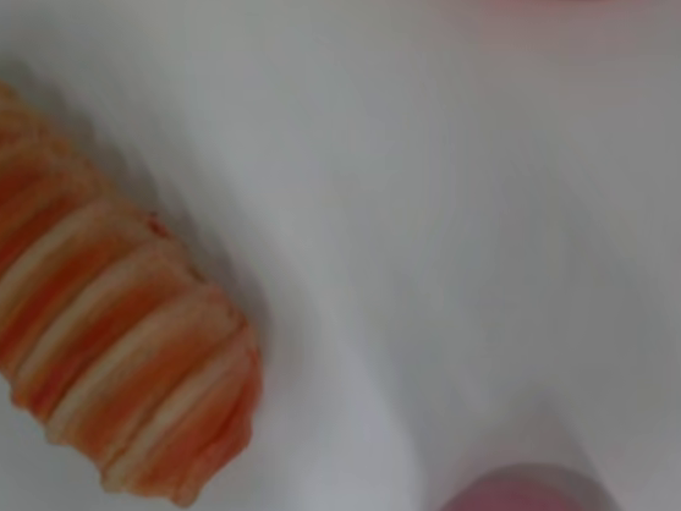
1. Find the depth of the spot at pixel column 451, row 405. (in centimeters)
Close to 21.0 cm.
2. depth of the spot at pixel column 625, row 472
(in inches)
It's about 8.0 in away.
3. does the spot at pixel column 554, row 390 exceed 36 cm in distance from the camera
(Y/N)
N
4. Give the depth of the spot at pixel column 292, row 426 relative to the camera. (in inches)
Depth: 8.5 in.
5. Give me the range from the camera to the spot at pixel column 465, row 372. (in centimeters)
Roughly 21.0 cm from the viewpoint.
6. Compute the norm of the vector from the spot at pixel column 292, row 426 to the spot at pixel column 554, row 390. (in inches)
It comes to 3.0 in.
